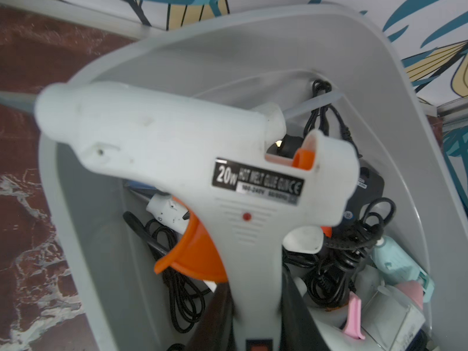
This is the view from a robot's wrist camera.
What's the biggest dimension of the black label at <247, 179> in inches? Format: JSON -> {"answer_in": 1.1}
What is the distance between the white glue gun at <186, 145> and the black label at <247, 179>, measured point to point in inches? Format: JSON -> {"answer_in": 0.8}
